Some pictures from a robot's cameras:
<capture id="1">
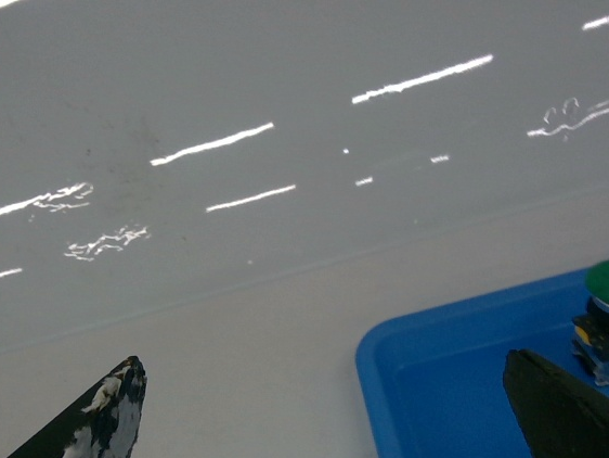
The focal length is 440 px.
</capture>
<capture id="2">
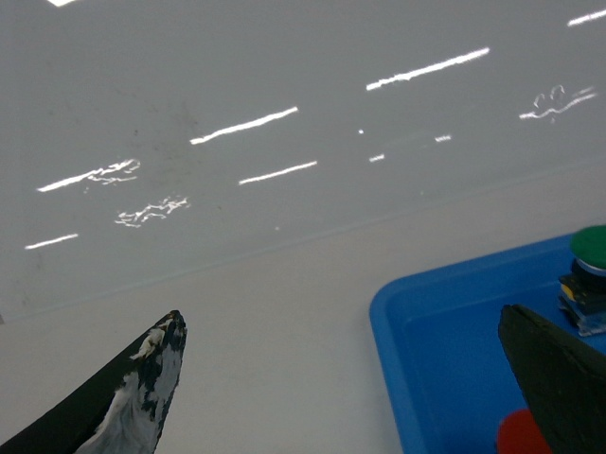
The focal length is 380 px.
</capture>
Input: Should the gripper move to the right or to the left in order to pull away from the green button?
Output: left
